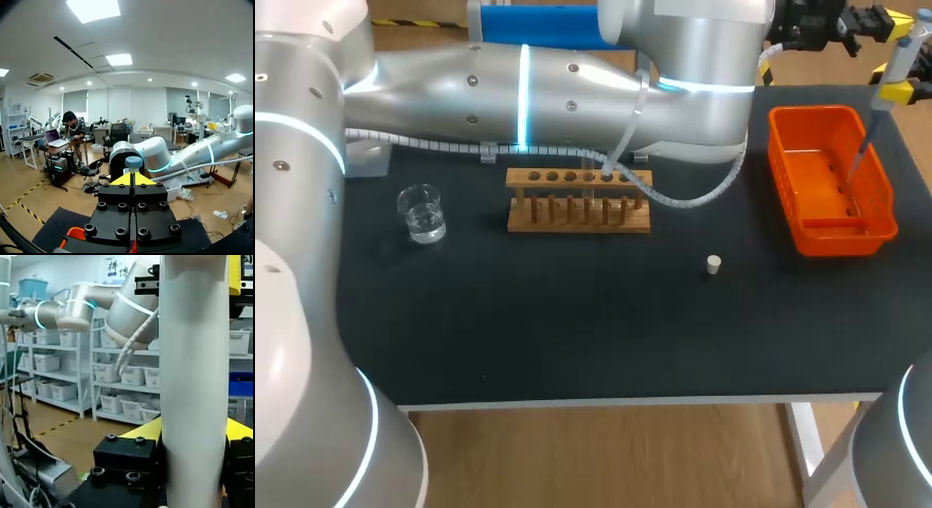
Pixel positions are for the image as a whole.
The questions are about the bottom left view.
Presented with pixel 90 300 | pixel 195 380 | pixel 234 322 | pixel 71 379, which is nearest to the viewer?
pixel 195 380

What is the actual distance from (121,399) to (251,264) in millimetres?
2372

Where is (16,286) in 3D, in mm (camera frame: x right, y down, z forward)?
(-2768, -1977, 4323)

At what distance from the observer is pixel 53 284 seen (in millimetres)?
3653

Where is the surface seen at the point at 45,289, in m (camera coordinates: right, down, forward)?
(-1.582, -1.536, 3.526)

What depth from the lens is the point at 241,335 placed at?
5.804 ft

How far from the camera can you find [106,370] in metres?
2.631

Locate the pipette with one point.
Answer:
(196,357)

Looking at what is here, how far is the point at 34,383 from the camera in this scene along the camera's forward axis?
3596 millimetres

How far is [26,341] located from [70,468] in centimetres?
298.9

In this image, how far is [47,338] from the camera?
3.269 meters

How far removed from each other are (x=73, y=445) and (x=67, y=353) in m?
1.836

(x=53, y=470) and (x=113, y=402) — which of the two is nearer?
(x=53, y=470)

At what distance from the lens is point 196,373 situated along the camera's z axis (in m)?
0.098

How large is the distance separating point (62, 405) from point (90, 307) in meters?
2.620

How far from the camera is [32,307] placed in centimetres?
91.6

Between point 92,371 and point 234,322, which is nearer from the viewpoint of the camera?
point 234,322

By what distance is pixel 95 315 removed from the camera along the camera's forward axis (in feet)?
8.790
